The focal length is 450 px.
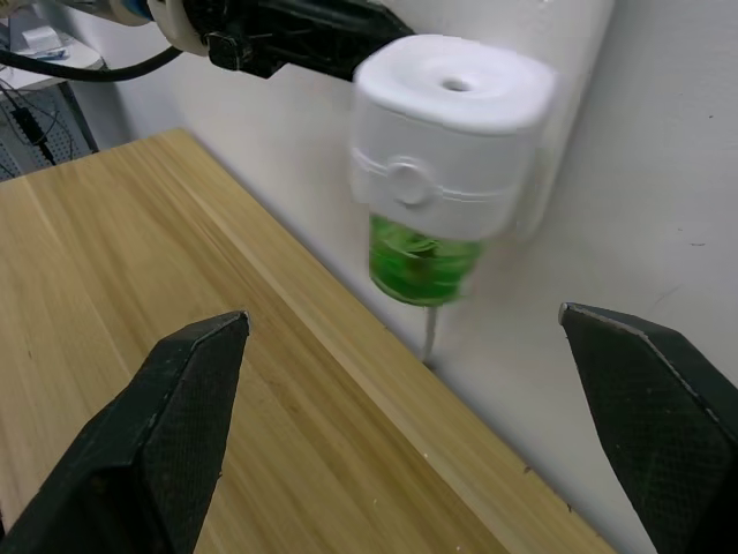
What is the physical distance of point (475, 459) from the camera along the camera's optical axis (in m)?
0.32

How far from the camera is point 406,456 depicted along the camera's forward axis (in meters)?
0.32

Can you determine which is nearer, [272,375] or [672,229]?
[672,229]

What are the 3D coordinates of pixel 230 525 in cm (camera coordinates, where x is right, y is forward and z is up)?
(-8.8, 27.8, -15.3)

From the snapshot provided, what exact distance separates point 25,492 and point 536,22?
38.8 centimetres

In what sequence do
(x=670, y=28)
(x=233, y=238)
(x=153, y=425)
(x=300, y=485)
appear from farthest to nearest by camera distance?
1. (x=233, y=238)
2. (x=300, y=485)
3. (x=670, y=28)
4. (x=153, y=425)

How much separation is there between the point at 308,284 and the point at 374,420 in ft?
0.47

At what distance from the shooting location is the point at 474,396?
357mm

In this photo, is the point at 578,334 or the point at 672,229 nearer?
the point at 578,334

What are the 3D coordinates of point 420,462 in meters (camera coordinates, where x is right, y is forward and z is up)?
(0.033, 0.314, -0.128)

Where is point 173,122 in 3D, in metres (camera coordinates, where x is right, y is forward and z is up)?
(-0.276, 0.618, 0.216)

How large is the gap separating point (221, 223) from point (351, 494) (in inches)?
11.93

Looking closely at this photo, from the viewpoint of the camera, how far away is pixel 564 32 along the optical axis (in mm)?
147

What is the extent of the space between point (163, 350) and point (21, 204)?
559mm

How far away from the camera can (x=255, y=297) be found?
15.88 inches

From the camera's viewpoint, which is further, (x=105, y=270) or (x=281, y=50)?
(x=105, y=270)

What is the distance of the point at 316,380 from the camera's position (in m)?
0.35

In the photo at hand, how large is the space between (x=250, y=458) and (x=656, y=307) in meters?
0.26

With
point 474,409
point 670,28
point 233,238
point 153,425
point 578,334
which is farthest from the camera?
point 233,238

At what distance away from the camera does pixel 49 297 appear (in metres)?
0.40

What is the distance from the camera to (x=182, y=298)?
0.40 meters

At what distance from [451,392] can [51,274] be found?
1.261ft

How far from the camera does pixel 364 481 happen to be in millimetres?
302
